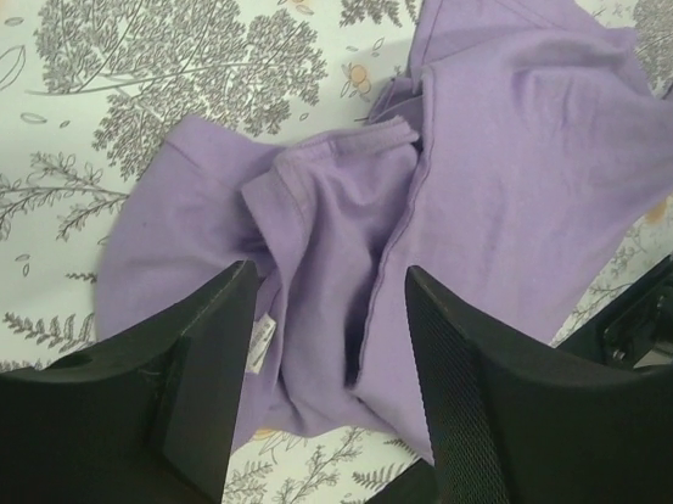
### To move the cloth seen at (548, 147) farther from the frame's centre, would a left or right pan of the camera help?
Left.

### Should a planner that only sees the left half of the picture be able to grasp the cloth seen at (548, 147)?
No.

